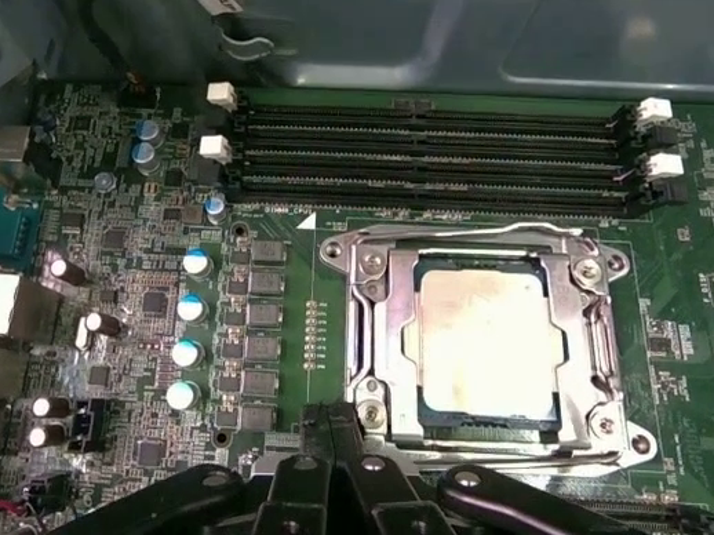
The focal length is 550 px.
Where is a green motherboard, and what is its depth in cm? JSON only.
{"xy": [130, 235], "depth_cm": 18.8}
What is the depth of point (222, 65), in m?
0.197
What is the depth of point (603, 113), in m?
0.198
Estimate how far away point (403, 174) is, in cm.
19.0
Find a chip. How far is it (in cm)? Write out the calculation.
Position in the image: (259, 382)
Edge pixels: (241, 383), (277, 383)
Size in the image = 277 - 241 = 36 px
Physical size ≈ 1.1 cm
Depth = focal length · physical size / size in the image = 550 · 1.1 / 36 = 16.8 cm
